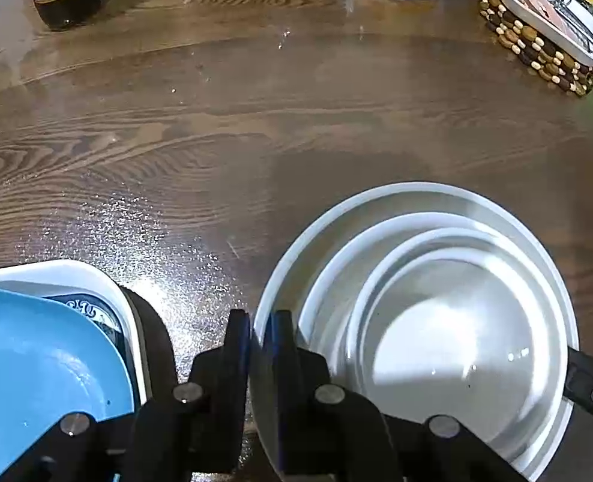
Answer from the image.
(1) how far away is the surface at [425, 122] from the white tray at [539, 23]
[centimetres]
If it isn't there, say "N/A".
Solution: The surface at [425, 122] lies at a distance from the white tray at [539, 23] of about 20.1 cm.
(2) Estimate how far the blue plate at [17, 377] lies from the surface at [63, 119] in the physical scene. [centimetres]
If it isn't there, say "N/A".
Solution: Between the surface at [63, 119] and the blue plate at [17, 377], the distance is 17.4 cm.
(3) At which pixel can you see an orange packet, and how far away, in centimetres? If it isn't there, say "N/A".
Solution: N/A
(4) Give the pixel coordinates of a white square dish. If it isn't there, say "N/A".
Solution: [41, 272]
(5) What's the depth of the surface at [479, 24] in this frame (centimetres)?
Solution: The distance between the camera and the surface at [479, 24] comes out to 30.1 cm.
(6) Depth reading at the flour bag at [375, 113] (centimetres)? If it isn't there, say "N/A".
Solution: N/A
